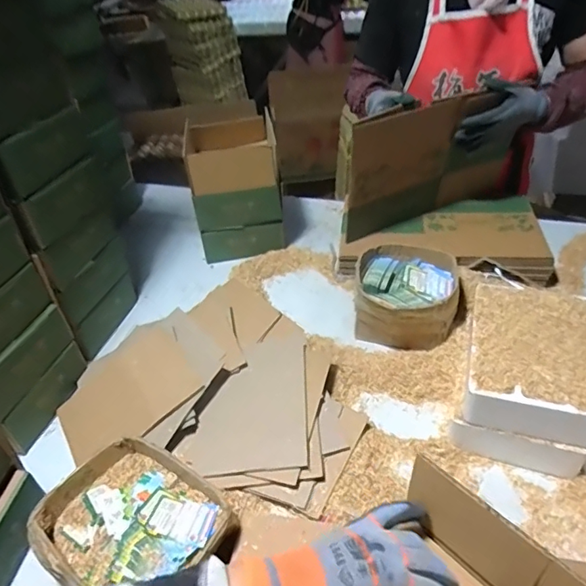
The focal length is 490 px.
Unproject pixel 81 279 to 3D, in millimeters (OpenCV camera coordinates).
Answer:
(-394, -25, 914)

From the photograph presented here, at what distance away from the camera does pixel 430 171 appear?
3.418ft

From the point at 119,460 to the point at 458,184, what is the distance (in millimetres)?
883

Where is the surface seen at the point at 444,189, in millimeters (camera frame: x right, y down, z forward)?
(339, -232, 1098)

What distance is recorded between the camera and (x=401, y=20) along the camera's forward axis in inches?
43.52

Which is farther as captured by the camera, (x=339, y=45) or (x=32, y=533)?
(x=339, y=45)

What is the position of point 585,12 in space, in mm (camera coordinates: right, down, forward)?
(587, -564, 985)

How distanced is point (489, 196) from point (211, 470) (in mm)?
888

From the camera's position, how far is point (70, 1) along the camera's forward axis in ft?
3.05

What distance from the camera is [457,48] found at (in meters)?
1.00

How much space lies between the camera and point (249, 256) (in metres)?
1.17

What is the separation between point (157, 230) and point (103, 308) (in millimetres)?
382

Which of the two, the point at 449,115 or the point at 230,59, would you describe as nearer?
the point at 449,115

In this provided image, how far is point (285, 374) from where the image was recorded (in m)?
0.83

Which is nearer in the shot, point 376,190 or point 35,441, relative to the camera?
point 35,441

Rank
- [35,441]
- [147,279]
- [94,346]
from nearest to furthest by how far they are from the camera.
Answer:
1. [35,441]
2. [94,346]
3. [147,279]

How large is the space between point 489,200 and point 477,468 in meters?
0.68

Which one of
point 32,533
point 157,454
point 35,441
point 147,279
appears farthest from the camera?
point 147,279

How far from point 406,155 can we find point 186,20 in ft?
6.33

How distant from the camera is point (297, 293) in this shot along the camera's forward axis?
42.40 inches

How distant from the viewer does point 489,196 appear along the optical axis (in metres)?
1.17

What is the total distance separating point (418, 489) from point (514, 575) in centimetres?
9.4

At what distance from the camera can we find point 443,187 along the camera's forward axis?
1.09 meters
